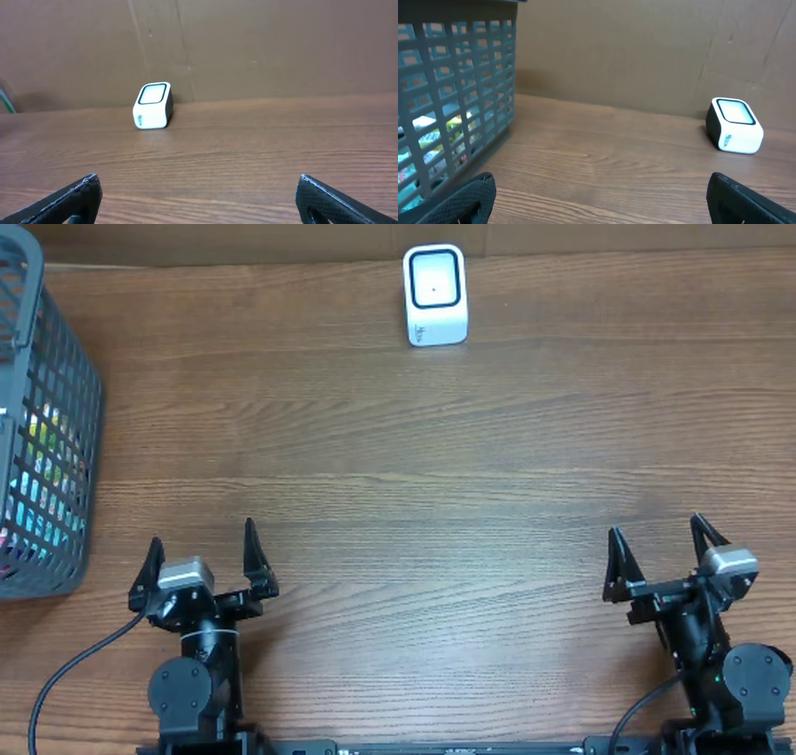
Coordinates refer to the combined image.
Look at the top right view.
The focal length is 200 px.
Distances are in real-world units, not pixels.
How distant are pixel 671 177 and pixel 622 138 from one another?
0.475 feet

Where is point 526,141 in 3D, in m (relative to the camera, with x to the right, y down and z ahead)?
(-0.156, 0.063, 0.440)

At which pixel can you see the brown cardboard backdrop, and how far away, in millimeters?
[615, 50], 592 millimeters

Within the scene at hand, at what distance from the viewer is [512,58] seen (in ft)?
1.243

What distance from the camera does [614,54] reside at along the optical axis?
1.964ft

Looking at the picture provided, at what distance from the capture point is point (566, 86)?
2.214 ft

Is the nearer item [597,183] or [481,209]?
[481,209]

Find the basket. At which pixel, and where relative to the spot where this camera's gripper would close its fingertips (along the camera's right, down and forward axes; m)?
(466, 81), offset (-0.177, -0.077, 0.177)

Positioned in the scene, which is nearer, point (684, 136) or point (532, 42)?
point (684, 136)

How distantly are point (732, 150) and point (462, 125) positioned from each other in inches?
20.90

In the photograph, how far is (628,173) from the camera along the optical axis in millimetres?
376

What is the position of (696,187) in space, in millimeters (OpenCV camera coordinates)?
(174, 132, 354)

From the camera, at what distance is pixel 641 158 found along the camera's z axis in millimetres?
417

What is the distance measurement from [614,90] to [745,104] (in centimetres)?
35.0

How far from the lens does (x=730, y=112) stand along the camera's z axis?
0.479 meters

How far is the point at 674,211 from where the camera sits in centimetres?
30.6

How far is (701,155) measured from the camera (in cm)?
44.1

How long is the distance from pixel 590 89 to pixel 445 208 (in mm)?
603

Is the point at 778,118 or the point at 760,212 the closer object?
the point at 760,212
